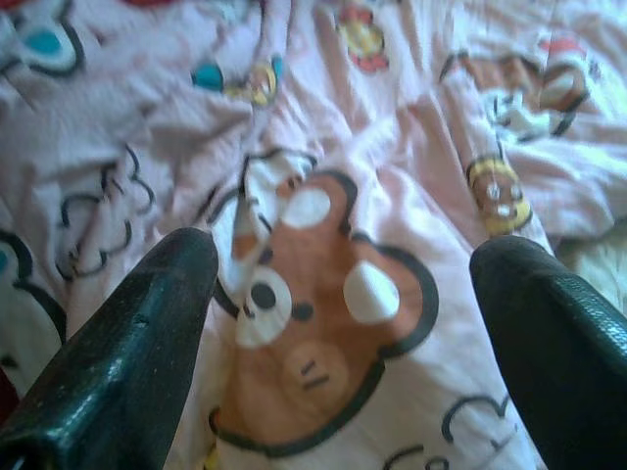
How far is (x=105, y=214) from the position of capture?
323 mm

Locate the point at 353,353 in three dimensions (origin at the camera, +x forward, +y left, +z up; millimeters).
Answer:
(260, -24, -79)

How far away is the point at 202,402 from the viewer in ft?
0.965

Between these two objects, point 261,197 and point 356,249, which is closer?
point 356,249

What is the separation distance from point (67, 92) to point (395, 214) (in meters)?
0.290

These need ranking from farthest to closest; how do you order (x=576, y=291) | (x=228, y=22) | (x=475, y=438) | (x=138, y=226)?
1. (x=228, y=22)
2. (x=138, y=226)
3. (x=475, y=438)
4. (x=576, y=291)

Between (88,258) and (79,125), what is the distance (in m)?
0.110

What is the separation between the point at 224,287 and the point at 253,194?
9.5 cm

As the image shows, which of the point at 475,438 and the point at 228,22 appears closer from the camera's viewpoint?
the point at 475,438

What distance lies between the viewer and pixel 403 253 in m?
0.285

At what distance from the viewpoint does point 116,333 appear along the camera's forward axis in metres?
0.060

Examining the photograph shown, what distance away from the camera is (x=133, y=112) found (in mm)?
342

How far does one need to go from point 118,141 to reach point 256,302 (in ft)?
0.611

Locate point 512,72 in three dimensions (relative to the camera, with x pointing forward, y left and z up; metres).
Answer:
(0.513, -0.260, 0.214)

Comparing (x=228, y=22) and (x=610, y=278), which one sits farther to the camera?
(x=228, y=22)

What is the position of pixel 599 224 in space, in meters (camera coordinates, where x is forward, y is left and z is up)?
(0.375, -0.274, 0.010)

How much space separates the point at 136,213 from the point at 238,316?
12.8 cm

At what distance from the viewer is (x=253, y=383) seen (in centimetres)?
27.3

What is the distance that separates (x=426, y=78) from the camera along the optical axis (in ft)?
1.639

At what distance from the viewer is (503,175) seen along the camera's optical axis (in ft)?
1.165

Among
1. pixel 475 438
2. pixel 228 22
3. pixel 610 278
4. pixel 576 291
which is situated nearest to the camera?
pixel 576 291

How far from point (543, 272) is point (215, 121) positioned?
0.338m

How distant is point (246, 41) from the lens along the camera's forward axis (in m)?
0.429
